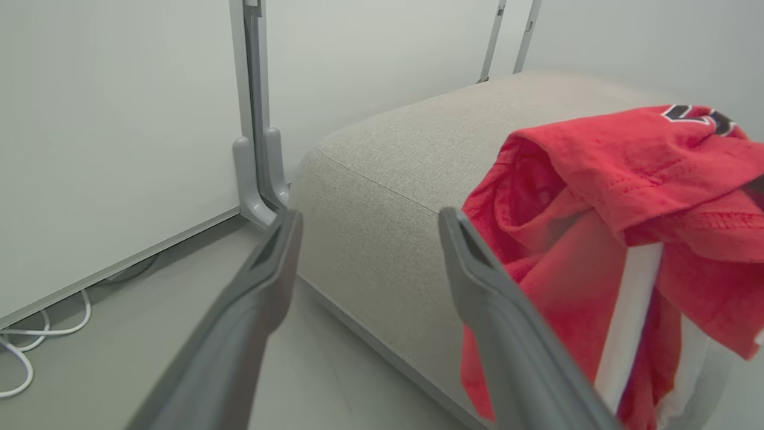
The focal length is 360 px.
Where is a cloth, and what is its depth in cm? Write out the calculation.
Pixel: (619, 218)
Endpoints: (581, 118), (755, 353)
Apparent size = sqrt((755 - 581)^2 + (353 - 118)^2) = 292 px
Real size: about 11.5 cm
Depth = focal length * real size / apparent size = 360 * 11.5 / 292 = 14.2 cm
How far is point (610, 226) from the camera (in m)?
0.139
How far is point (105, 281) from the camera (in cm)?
70.2
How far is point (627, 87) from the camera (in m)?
0.990
